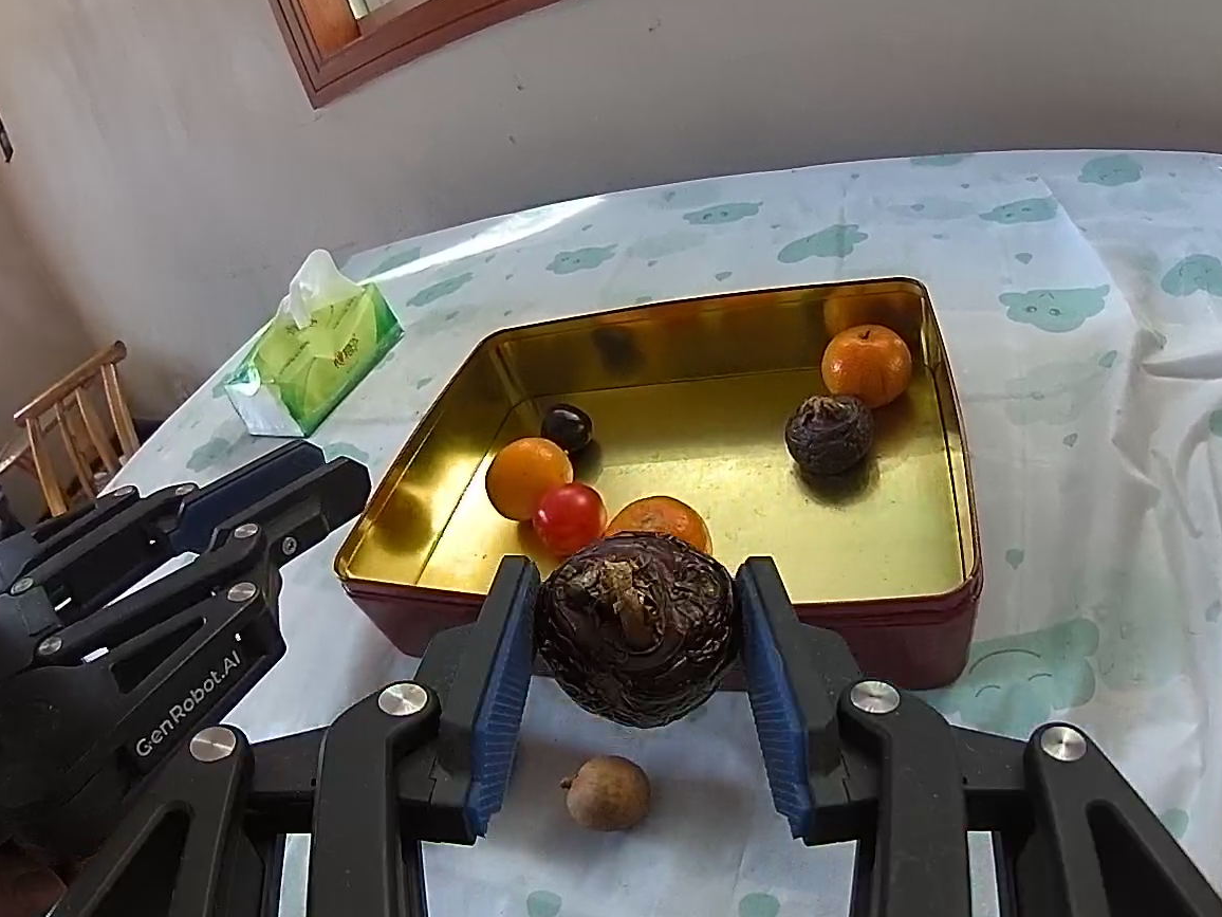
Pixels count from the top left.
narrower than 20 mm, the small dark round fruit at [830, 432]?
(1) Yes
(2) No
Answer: (2)
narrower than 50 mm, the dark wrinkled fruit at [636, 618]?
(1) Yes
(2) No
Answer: (1)
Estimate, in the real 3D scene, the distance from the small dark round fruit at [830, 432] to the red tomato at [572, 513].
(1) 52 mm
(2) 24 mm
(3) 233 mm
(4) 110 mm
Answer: (4)
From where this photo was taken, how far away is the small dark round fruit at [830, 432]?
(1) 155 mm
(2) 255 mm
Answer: (2)
